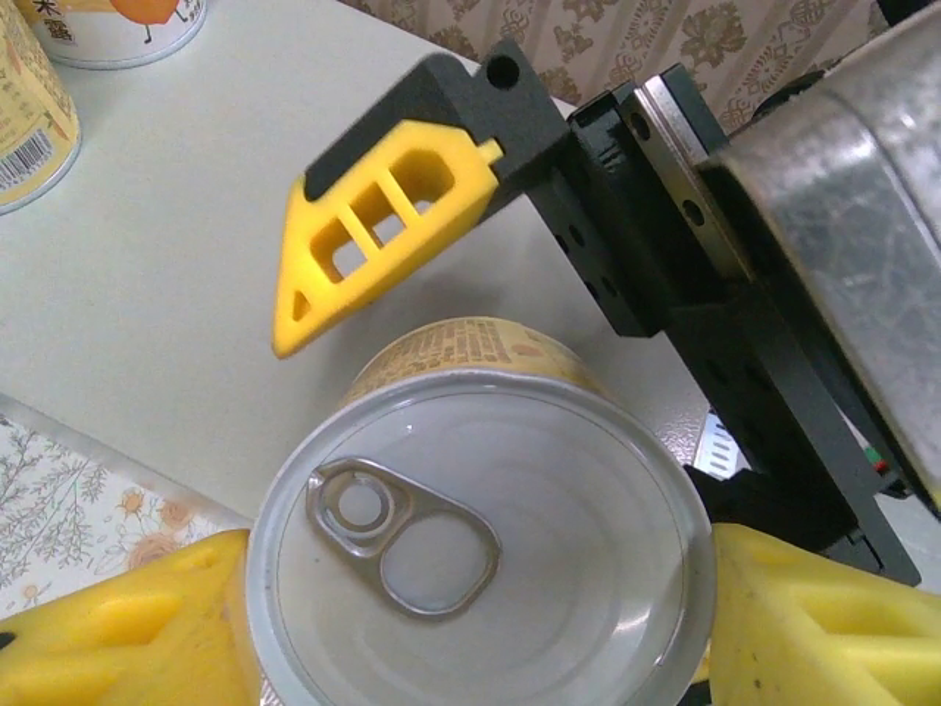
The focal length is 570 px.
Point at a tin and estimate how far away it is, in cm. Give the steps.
Location: (481, 412)
Opposite edges: (260, 511), (705, 511)
Size in pixels = 705 - 260 = 445 px
Physical size: about 6.6 cm
Distance = focal length * physical size / size in pixels = 570 * 6.6 / 445 = 8.5 cm
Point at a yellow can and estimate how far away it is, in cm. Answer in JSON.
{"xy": [37, 109], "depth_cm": 18.2}
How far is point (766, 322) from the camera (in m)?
0.102
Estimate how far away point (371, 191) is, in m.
0.111
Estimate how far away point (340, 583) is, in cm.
8.5
